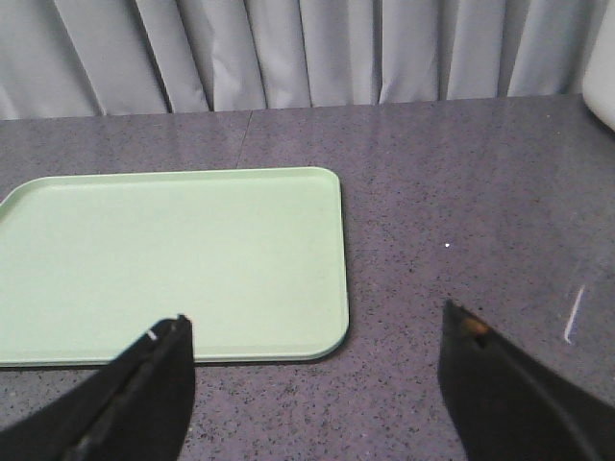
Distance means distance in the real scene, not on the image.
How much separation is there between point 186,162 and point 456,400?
0.543 meters

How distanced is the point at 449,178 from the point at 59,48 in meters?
0.573

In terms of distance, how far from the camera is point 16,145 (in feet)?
2.213

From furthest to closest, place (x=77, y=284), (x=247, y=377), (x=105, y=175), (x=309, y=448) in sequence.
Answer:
(x=105, y=175) > (x=77, y=284) > (x=247, y=377) > (x=309, y=448)

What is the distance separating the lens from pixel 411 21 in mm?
642

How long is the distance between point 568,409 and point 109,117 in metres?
0.770

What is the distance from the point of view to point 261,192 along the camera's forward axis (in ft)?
1.743

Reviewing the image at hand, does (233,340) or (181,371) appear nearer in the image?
(181,371)

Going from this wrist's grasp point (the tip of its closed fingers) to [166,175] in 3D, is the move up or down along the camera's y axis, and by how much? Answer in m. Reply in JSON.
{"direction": "up", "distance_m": 0.084}

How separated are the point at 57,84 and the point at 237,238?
0.454 meters

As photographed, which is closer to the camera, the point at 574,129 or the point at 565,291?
the point at 565,291

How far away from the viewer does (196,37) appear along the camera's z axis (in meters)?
0.681

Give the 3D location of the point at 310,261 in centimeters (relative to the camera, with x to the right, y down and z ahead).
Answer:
(0.6, 3.9, 43.8)

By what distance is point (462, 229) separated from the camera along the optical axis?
468mm

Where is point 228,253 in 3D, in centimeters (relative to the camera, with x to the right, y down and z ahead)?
(-7.3, 3.2, 45.2)

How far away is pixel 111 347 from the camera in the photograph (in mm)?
371

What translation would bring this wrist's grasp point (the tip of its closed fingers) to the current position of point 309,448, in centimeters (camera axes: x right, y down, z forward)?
(0.1, 11.3, 18.6)

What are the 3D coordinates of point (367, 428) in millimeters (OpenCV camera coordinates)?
(41, 136, 310)

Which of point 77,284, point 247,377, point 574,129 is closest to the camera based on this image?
point 247,377

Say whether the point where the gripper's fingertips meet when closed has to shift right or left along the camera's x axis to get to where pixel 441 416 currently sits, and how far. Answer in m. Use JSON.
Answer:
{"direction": "right", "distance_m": 0.087}

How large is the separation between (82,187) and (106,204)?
0.056 meters

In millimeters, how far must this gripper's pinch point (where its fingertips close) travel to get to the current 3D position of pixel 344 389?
236

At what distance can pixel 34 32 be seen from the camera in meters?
0.672

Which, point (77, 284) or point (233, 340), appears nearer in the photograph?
point (233, 340)

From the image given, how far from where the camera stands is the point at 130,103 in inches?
28.74

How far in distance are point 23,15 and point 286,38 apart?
14.35 inches

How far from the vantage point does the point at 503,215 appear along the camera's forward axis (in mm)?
481
